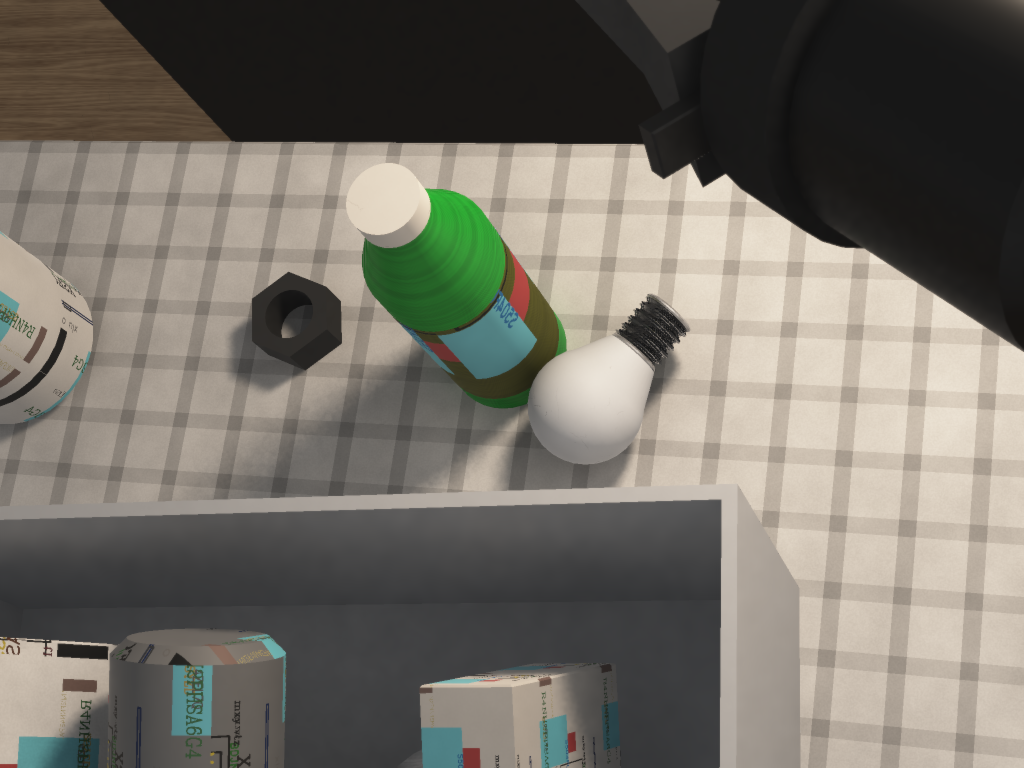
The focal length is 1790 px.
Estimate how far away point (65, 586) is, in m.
0.81
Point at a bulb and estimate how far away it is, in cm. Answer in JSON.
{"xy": [603, 386], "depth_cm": 77.6}
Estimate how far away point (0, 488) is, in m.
0.90
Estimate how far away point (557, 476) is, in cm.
82.0
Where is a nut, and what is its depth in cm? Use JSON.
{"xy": [279, 308], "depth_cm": 87.6}
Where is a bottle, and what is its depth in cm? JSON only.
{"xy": [453, 285], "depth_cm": 71.7}
